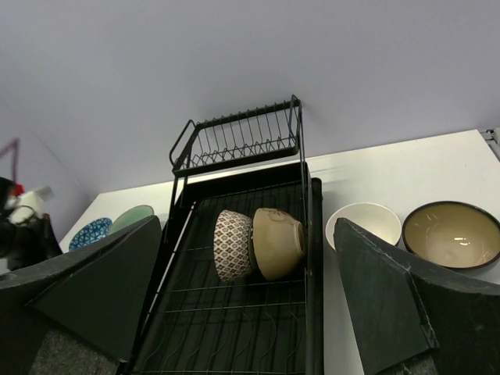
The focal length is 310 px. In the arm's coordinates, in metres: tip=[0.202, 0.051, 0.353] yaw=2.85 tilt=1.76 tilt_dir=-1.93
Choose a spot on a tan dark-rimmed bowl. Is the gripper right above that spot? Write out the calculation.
Tan dark-rimmed bowl: at (450, 233)
Where the gripper would land: below the picture
Offset right in the picture ≈ 0.196 m
Offset up in the picture ≈ 0.209 m
Picture right, in the arm's axes = (cos(yaw), sin(yaw)) = (cos(2.85), sin(2.85)) = (-0.958, 0.287)
Picture up, in the arm's axes = (-sin(yaw), cos(yaw)) = (-0.287, -0.958)
Move = offset right × picture right + offset up × picture up = 0.196 × (-0.958, 0.287) + 0.209 × (-0.287, -0.958) = (-0.248, -0.144) m
Target = tip + move = (0.202, 0.051) + (-0.248, -0.144) = (-0.046, -0.093) m
Length of the move = √((-0.248)² + (-0.144)²) = 0.287 m
Lined up (within 0.02 m)? 0.287 ≥ 0.02, so no
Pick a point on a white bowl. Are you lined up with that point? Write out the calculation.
White bowl: at (376, 218)
Where the gripper would land: below the picture
Offset right in the picture ≈ 0.103 m
Offset up in the picture ≈ 0.266 m
Picture right, in the arm's axes = (cos(yaw), sin(yaw)) = (cos(2.85), sin(2.85)) = (-0.958, 0.287)
Picture up, in the arm's axes = (-sin(yaw), cos(yaw)) = (-0.287, -0.958)
Move = offset right × picture right + offset up × picture up = 0.103 × (-0.958, 0.287) + 0.266 × (-0.287, -0.958) = (-0.175, -0.225) m
Target = tip + move = (0.202, 0.051) + (-0.175, -0.225) = (0.027, -0.174) m
Length of the move = √((-0.175)² + (-0.225)²) = 0.285 m
Lined up (within 0.02 m)? 0.285 ≥ 0.02, so no
